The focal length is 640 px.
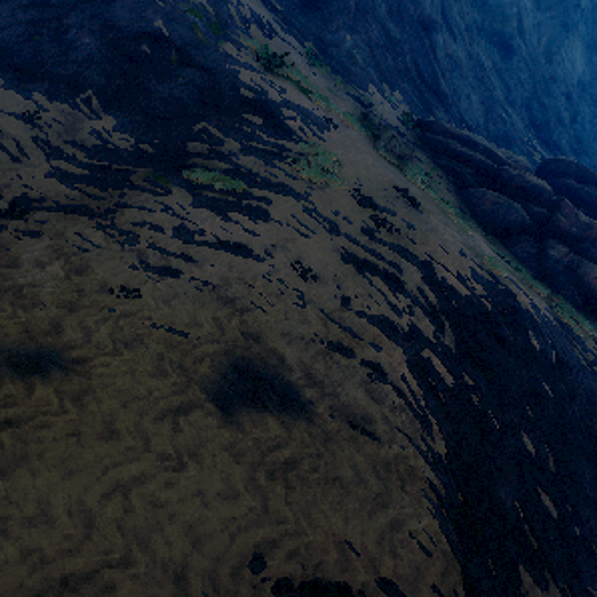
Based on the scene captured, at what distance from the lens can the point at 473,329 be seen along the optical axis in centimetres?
1407

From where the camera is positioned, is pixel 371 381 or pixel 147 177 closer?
pixel 371 381

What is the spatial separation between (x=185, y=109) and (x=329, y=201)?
16.7 ft

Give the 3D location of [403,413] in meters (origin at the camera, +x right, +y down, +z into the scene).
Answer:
(1.56, 1.81, 9.97)

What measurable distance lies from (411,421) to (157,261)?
15.6 ft

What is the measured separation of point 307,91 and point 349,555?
16560 millimetres

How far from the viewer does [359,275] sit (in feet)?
41.6

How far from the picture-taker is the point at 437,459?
9892 mm

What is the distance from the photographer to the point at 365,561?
263 inches

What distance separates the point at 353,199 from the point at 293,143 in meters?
2.62

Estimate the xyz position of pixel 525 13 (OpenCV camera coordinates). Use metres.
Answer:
(15.36, -19.40, 51.63)

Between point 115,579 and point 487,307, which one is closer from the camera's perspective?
point 115,579

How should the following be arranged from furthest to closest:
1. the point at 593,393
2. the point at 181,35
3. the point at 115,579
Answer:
1. the point at 181,35
2. the point at 593,393
3. the point at 115,579

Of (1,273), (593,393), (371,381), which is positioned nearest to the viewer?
(1,273)

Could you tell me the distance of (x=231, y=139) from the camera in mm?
16186

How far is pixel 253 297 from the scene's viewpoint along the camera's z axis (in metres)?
10.4

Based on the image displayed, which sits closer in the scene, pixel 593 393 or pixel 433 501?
pixel 433 501

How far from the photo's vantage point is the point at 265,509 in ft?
21.3

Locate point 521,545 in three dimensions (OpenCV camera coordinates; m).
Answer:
(3.63, 4.14, 10.72)

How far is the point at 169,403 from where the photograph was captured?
288 inches

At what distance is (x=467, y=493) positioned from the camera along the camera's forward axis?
1020 cm

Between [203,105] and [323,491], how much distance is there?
507 inches

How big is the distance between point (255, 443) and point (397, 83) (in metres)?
26.3
